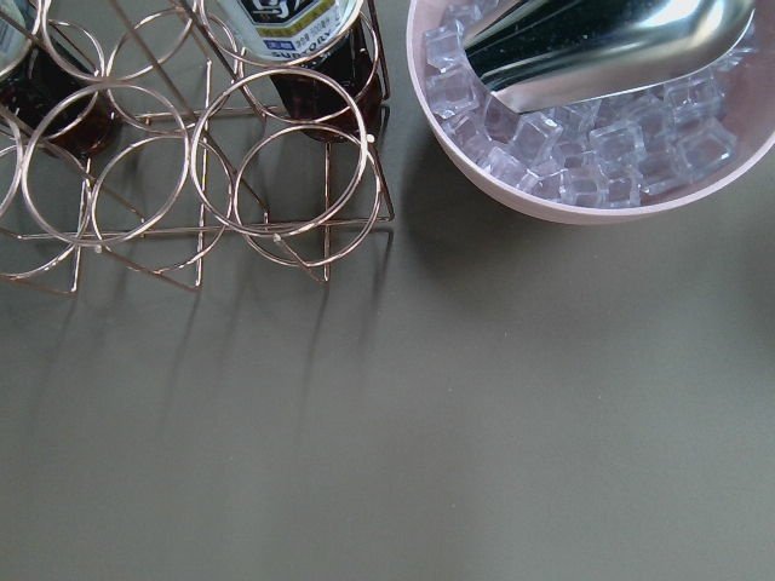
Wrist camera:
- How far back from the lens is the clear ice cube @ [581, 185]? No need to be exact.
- 31 cm
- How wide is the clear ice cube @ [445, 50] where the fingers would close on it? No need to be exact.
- 2 cm
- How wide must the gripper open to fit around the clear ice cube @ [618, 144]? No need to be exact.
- 3 cm
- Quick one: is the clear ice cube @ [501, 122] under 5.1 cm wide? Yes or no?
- yes
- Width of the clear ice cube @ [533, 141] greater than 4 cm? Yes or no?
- no
